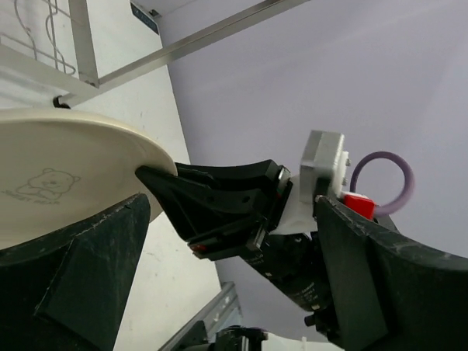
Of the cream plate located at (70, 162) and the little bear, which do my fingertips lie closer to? the cream plate
